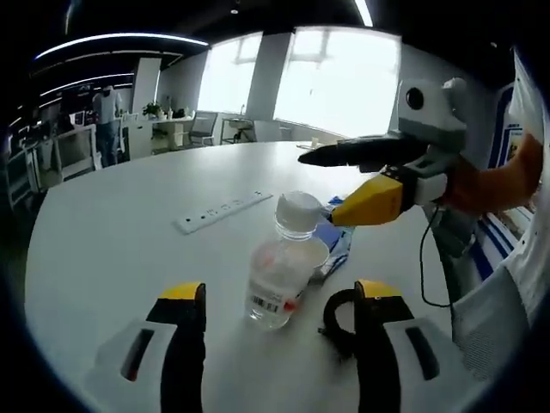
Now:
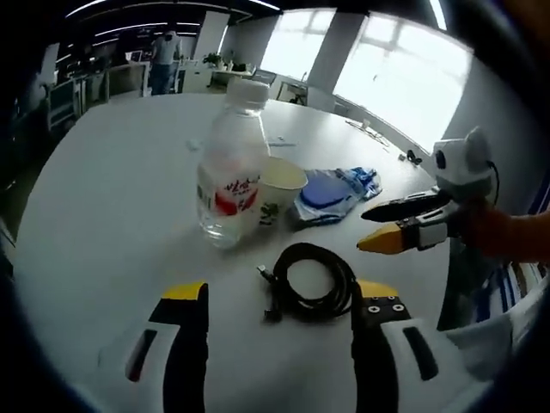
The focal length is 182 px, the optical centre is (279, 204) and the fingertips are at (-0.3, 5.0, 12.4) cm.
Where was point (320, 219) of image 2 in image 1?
[334, 266]
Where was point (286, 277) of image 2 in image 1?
[336, 320]
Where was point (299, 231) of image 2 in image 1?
[323, 285]
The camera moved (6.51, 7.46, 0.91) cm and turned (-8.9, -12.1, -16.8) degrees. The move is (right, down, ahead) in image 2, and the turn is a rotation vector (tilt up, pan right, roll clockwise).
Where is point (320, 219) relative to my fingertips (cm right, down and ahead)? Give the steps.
In image 1: (334, 266)
Lens distortion: too large to triangulate
Estimated depth ≈ 28.7 cm
Right of the camera = (x - centre x) * depth / focal length = (320 - 279) * 28.7 / 182 = 6.5 cm
Down from the camera = (y - centre y) * depth / focal length = (219 - 204) * 28.7 / 182 = 2.4 cm
From the fingertips = (right, down, depth) - fingertips = (6.5, 2.4, 28.7) - (-0.3, 5.0, 12.4) = (6.8, -2.6, 16.3) cm
Between the fingers? no
